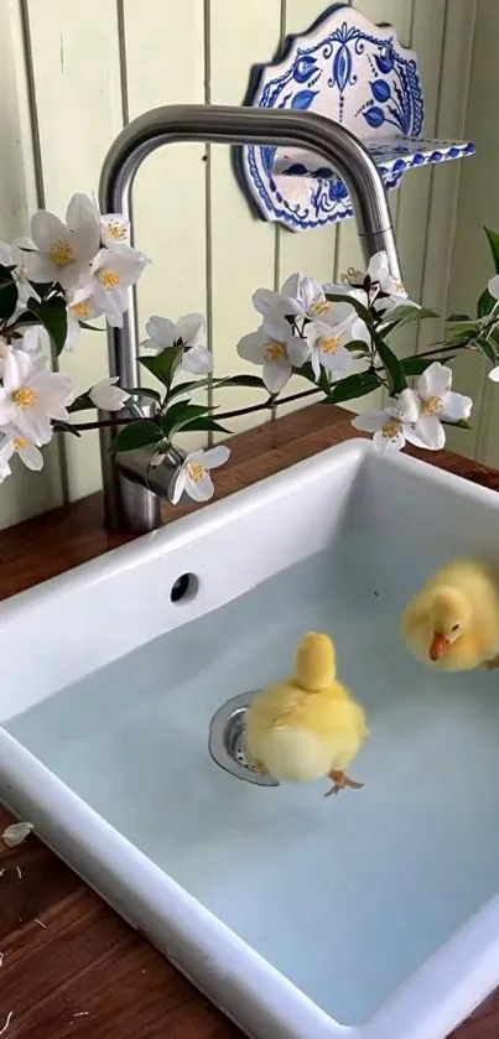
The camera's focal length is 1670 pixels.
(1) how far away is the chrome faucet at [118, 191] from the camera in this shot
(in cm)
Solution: That's 141.9 centimetres.
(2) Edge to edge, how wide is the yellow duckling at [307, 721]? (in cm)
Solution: About 10.5 centimetres.
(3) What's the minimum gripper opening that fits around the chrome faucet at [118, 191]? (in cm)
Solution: Around 25.3 centimetres across.
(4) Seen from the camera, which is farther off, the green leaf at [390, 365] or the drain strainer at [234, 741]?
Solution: Farther: the drain strainer
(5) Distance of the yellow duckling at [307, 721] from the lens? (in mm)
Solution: Roughly 1436 millimetres from the viewpoint.
